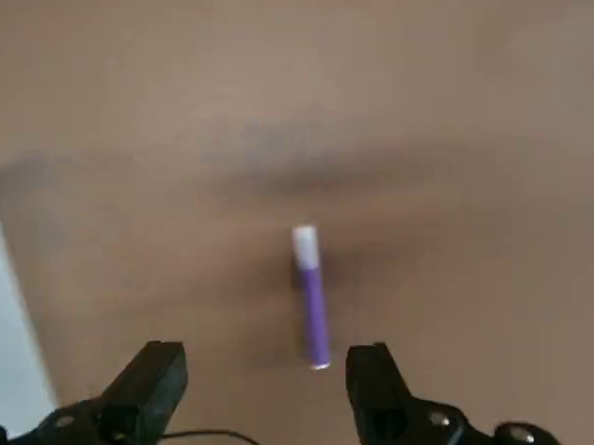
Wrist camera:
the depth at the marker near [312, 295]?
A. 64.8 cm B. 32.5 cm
B.
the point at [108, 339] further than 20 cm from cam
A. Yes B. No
A.
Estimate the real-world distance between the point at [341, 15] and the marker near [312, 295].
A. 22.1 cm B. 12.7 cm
A.
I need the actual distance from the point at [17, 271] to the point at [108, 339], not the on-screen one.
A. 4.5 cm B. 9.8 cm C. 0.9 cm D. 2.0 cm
B.
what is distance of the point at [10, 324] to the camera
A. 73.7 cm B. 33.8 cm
B.
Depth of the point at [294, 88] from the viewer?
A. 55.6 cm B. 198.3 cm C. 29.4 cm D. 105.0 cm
C.
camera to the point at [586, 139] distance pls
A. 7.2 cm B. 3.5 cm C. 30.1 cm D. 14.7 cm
C.
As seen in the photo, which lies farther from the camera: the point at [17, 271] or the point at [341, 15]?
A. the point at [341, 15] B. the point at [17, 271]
B.
